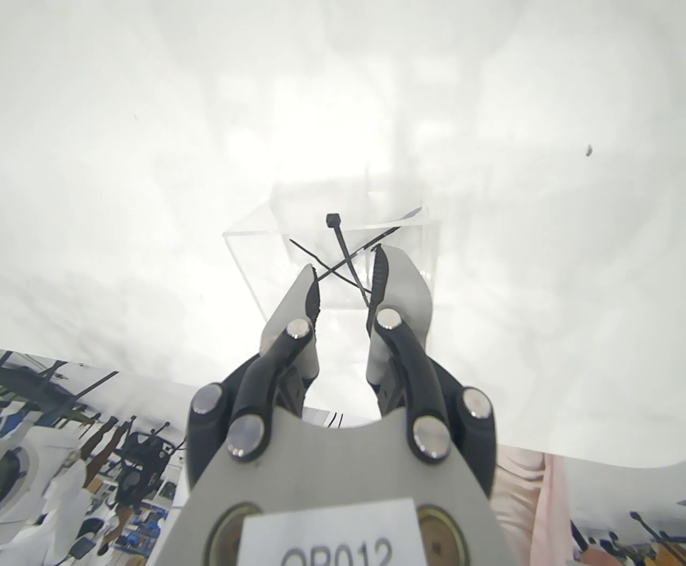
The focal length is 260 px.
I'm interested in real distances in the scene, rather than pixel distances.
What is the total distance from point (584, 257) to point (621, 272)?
0.069 feet

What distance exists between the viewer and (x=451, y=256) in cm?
13.7

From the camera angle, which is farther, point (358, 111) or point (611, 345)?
point (611, 345)

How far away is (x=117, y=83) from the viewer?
0.373ft

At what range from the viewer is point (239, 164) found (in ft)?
0.419

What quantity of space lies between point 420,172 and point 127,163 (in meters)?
0.167

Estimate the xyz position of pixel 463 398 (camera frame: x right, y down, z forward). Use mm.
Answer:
(32, 35, 66)

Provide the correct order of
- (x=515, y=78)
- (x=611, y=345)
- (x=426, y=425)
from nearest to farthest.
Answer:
(x=426, y=425), (x=515, y=78), (x=611, y=345)

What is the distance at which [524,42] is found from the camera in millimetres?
82

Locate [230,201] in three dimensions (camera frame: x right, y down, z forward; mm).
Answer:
(-68, -41, 142)

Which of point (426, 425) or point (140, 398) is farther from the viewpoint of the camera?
point (140, 398)

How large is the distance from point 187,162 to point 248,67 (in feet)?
0.204

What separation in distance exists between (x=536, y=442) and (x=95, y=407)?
515.1 cm

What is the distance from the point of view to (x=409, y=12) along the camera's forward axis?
8.3 cm

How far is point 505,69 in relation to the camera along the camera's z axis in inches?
3.43

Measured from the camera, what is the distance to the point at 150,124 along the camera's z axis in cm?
12.3

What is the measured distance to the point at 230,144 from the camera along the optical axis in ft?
0.400
